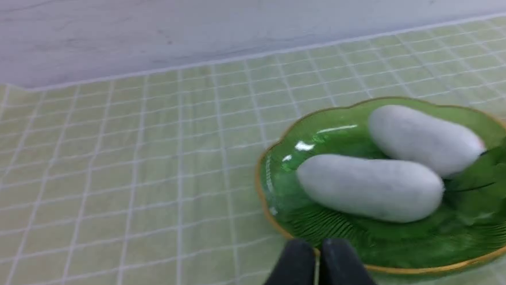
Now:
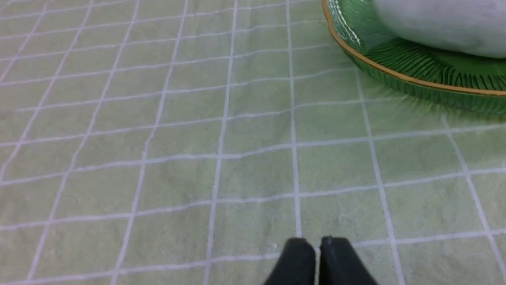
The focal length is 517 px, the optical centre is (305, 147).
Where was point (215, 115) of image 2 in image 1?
out of view
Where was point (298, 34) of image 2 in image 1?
[238, 201]
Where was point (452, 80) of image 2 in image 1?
[368, 243]
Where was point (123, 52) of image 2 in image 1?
[80, 227]
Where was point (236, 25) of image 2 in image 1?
[182, 194]
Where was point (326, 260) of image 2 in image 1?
on the gripper
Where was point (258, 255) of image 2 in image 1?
out of view
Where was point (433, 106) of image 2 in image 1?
hidden
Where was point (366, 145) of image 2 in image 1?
out of view
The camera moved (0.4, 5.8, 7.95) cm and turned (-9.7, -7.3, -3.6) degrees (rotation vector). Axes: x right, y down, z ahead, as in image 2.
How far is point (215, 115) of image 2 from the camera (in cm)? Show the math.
Same point in image 1: out of view, so can't triangulate
Depth by eye ≈ 35.9 cm
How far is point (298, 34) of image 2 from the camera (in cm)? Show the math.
Same point in image 1: (238, 201)
Lens distortion: small
Without the rotation = (238, 201) rotated by (9.7, 7.3, 3.6) degrees = (304, 111)
Shift in y = 111 - 34 = 77 px
Pixels from centre = 111 - 147 = -36 px
Depth = (focal length * move down - pixels from centre * move ahead) / shift = (517 * 5.8 - (-36) * 7.95) / 77 = (2998.6 - (-286.2)) / 77 = 3284.8 / 77 = 42.7 cm
